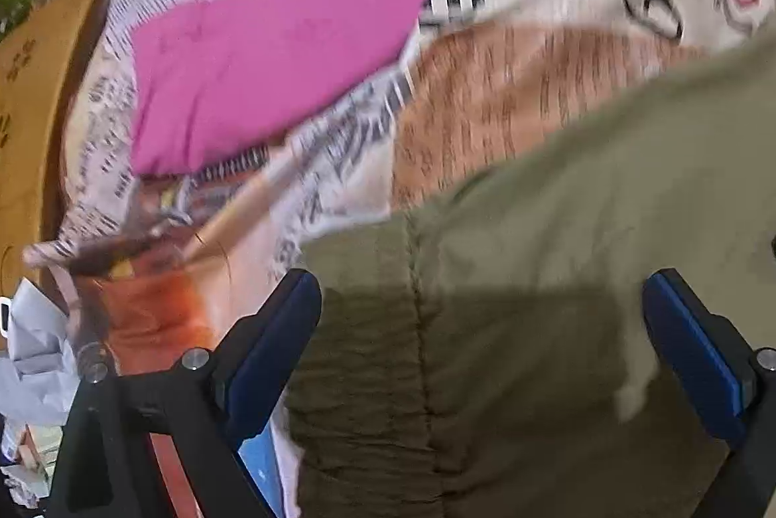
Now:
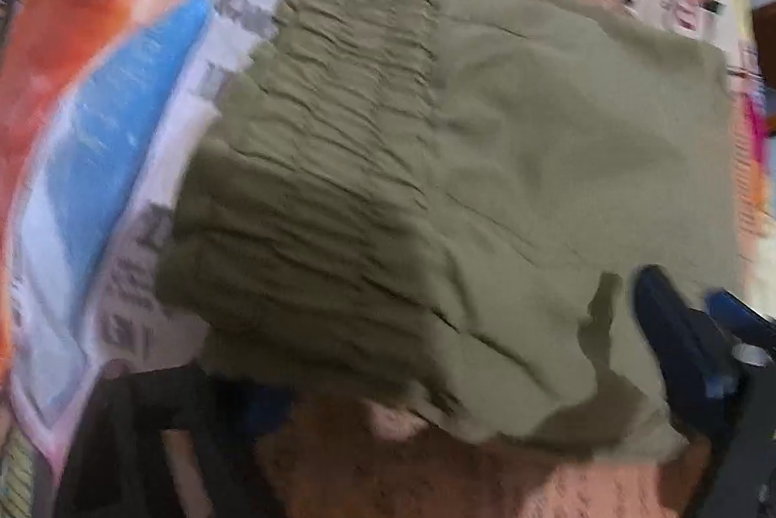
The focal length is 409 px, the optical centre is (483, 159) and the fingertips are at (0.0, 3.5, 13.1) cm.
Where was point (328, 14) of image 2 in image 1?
[332, 403]
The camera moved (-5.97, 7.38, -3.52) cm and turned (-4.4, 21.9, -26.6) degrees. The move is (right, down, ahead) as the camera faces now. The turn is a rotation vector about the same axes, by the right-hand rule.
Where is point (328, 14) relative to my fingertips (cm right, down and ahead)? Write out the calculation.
Match in image 1: (332, 403)
Lens distortion: too large to triangulate
Depth ≈ 11.7 cm
Right of the camera ≈ -4.9 cm
Down from the camera ≈ -4.6 cm
From the fingertips = (right, down, depth) - fingertips = (-4.9, -4.6, 11.7) - (0.0, 3.5, 13.1) = (-4.9, -8.1, -1.4) cm
Would closing now pinch that exact spot? no
